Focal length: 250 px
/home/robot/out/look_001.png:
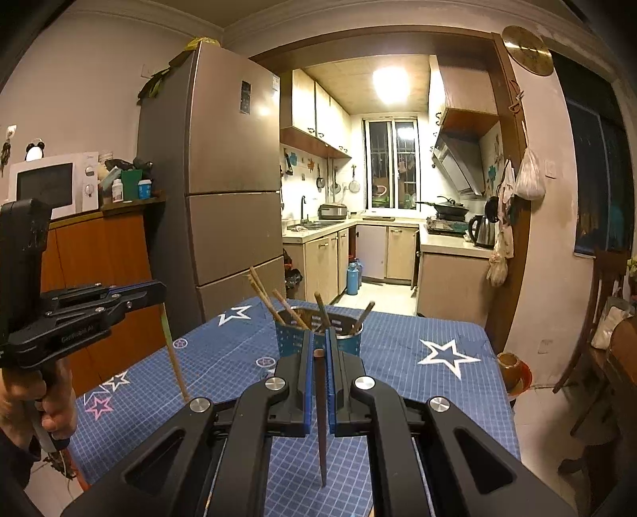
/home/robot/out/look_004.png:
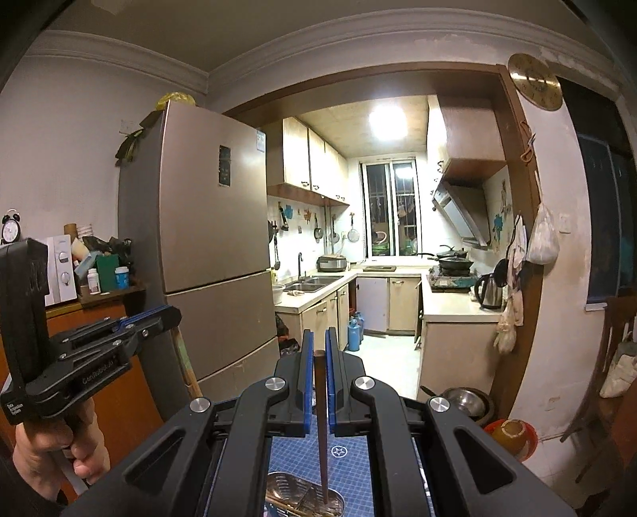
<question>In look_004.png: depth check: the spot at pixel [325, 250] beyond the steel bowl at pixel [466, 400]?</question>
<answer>yes</answer>
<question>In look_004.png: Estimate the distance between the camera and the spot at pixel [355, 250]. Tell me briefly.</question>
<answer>Estimated at 3293 mm.</answer>
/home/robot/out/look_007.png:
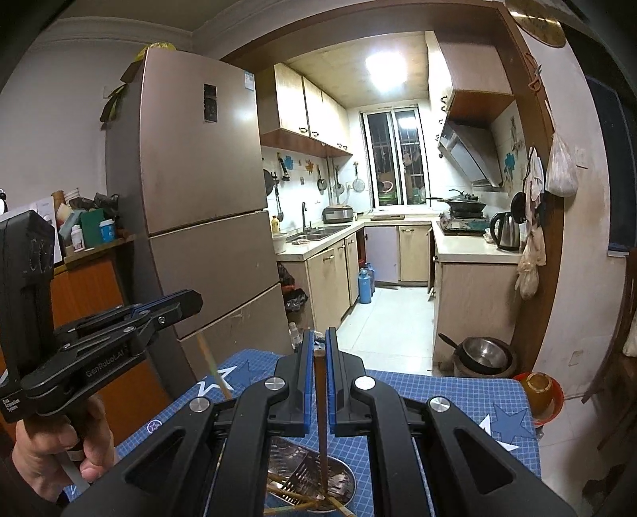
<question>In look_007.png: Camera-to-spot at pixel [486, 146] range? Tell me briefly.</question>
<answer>Looks like 1306 mm.</answer>
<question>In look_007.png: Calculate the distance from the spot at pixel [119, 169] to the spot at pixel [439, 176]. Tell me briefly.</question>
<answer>Around 3091 mm.</answer>
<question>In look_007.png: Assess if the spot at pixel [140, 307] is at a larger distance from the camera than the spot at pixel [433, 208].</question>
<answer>no</answer>
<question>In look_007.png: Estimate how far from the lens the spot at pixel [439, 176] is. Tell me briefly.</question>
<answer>2609 mm.</answer>
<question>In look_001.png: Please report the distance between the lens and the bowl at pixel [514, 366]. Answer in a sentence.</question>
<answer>The camera is 848 mm from the bowl at pixel [514, 366].</answer>
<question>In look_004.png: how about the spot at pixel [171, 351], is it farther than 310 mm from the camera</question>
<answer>yes</answer>
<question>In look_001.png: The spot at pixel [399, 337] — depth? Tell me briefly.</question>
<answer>Approximately 571 mm.</answer>
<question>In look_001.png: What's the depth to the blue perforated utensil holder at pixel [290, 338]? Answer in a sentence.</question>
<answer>It's about 380 mm away.</answer>
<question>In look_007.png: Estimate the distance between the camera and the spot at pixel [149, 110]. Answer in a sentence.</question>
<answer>It's roughly 503 mm from the lens.</answer>
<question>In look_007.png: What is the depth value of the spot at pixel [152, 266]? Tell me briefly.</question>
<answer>About 631 mm from the camera.</answer>
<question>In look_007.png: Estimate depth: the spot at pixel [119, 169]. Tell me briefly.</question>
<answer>667 mm or so.</answer>
